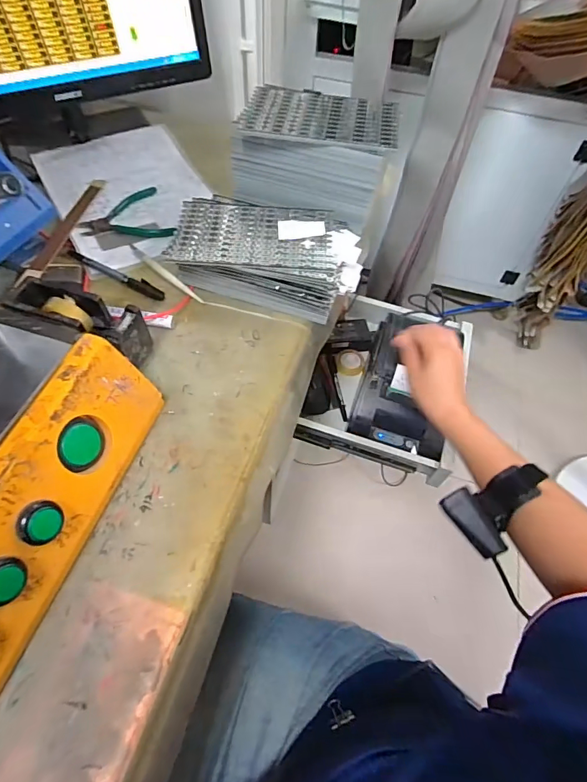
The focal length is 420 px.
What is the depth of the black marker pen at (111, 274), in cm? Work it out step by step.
Edges: (68, 250), (164, 297)
True span parallel to the image plane ≈ 13.4 cm
Span in pixels = √((164 - 68)² + (297 - 250)²) = 107 px
Distance from the camera = focal length × true span / span in pixels = 420 × 13.4 / 107 = 52.6 cm
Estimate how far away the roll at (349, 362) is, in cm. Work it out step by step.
Edges: (336, 361), (365, 361)
True span parallel to the image plane ≈ 5.2 cm
Span in pixels = 365 - 336 = 29 px
Distance from the camera = focal length × true span / span in pixels = 420 × 5.2 / 29 = 75.3 cm
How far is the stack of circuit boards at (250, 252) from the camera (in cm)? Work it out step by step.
Edges: (176, 226), (360, 279)
True span parallel to the image plane ≈ 24.2 cm
Span in pixels = √((360 - 176)² + (279 - 226)²) = 191 px
Distance from the camera = focal length × true span / span in pixels = 420 × 24.2 / 191 = 53.2 cm
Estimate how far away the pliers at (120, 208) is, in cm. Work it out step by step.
Edges: (79, 228), (157, 190)
True span parallel to the image plane ≈ 12.1 cm
Span in pixels = √((157 - 79)² + (228 - 190)²) = 87 px
Distance from the camera = focal length × true span / span in pixels = 420 × 12.1 / 87 = 58.4 cm
